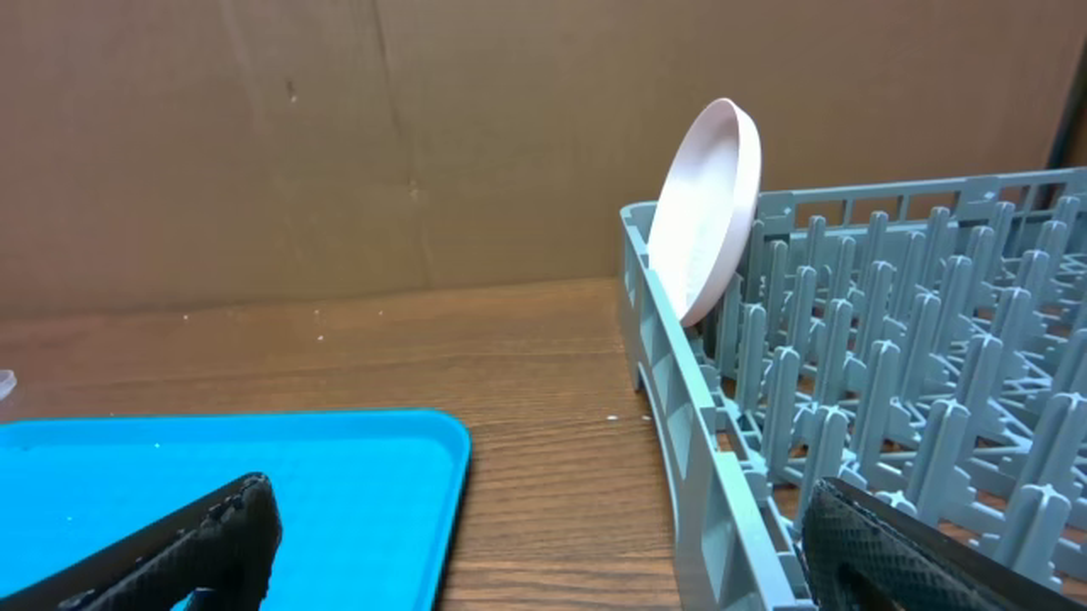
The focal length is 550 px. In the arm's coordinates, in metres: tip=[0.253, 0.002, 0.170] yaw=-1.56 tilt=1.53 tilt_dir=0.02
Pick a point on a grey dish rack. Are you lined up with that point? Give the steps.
Grey dish rack: at (877, 367)
Spot straight below the gripper: below the picture
Offset right in the picture: about 0.164 m
Offset up in the picture: about 0.169 m
Picture right, in the arm's axes = (cos(yaw), sin(yaw)) = (cos(-1.56), sin(-1.56)) = (0.011, -1.000)
Picture up, in the arm's axes = (-sin(yaw), cos(yaw)) = (1.000, 0.011)
Move = offset right * picture right + offset up * picture up = 0.164 * (0.011, -1.000) + 0.169 * (1.000, 0.011) = (0.171, -0.162) m
Target = tip + move = (0.253, 0.002) + (0.171, -0.162) = (0.424, -0.160) m
Distance to move = sqrt(0.171^2 + (-0.162)^2) = 0.236 m
Lined up (within 0.02 m)? 0.236 >= 0.02, so no
